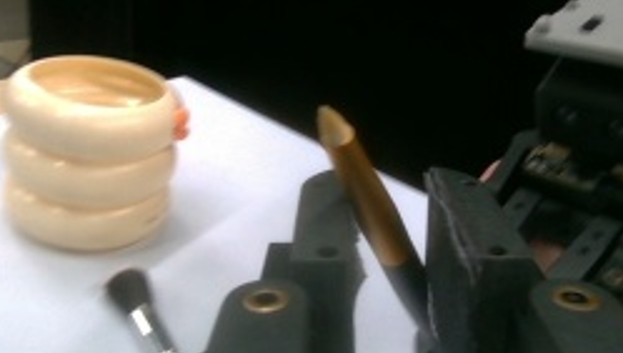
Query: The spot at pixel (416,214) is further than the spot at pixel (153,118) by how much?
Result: 0.174 meters
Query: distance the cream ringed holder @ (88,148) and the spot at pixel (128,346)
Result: 0.111 meters
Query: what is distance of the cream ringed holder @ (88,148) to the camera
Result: 0.309 meters
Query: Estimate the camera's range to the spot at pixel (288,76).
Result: 1.209 meters
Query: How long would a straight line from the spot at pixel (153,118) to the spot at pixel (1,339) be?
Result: 0.141 meters
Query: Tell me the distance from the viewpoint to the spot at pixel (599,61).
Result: 0.185 meters
